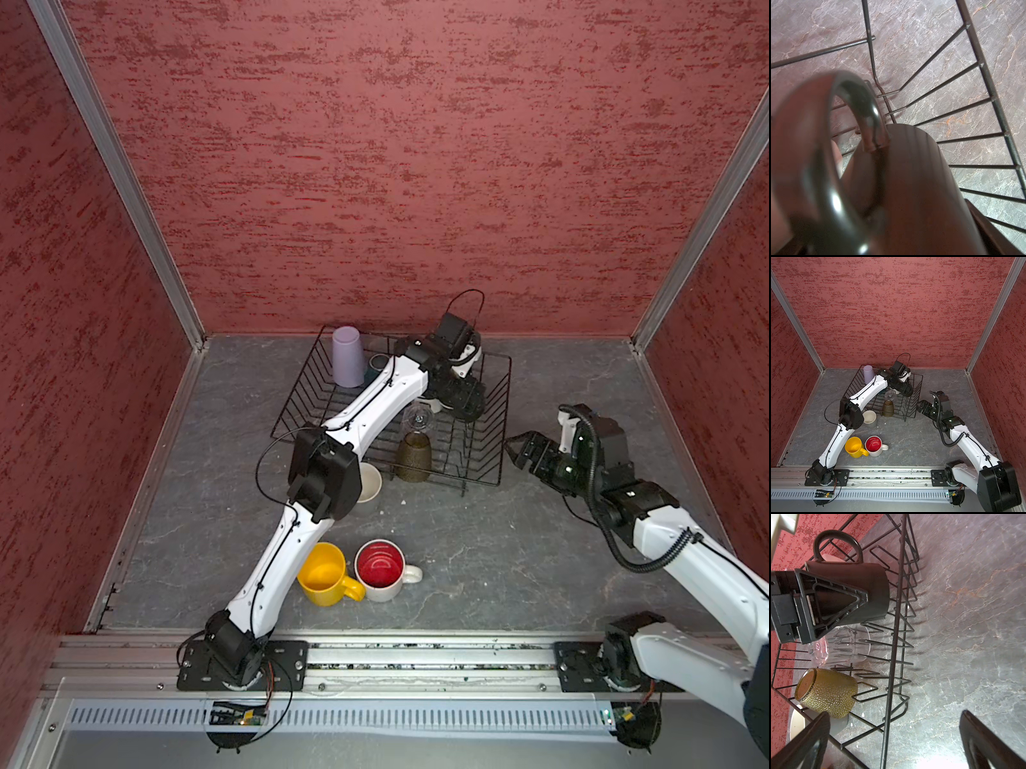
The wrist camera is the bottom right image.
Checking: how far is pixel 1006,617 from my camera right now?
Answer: 184 mm
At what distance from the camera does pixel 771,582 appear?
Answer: 121 mm
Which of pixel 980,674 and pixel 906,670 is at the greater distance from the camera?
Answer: Pixel 906,670
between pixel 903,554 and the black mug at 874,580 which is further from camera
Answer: The black mug at 874,580
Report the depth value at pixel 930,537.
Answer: 273 mm
